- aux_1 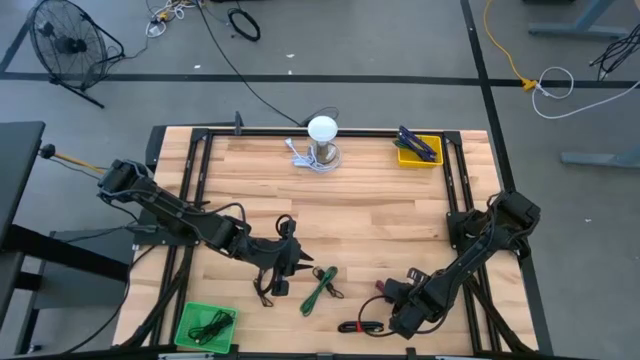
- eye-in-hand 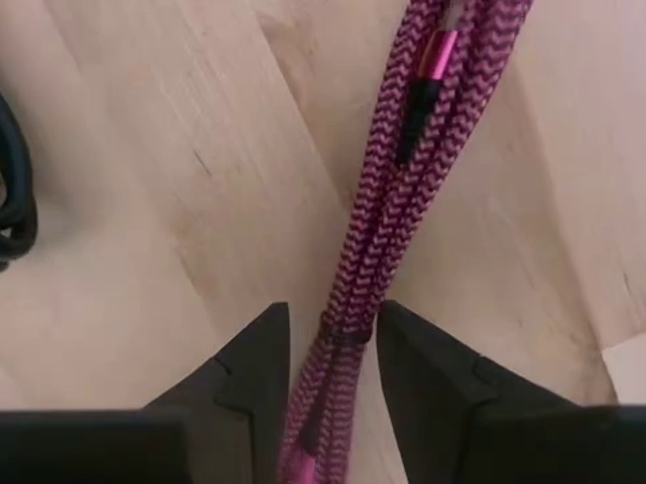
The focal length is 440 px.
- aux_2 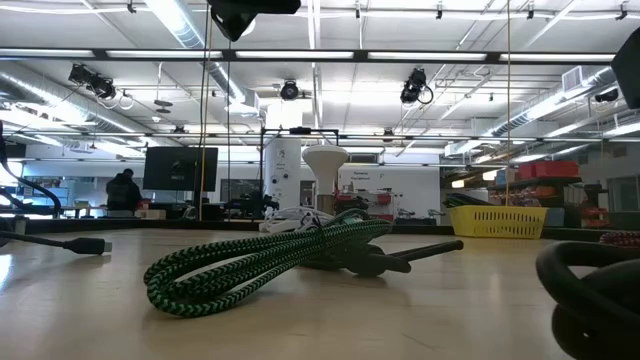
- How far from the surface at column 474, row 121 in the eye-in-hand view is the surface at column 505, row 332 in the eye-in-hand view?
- 5.6 centimeters
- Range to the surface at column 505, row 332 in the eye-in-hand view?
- 11.8 centimeters
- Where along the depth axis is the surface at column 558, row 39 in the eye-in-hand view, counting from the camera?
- 10.3 centimeters
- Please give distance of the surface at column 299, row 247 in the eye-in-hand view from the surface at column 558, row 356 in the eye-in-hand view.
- 7.4 centimeters
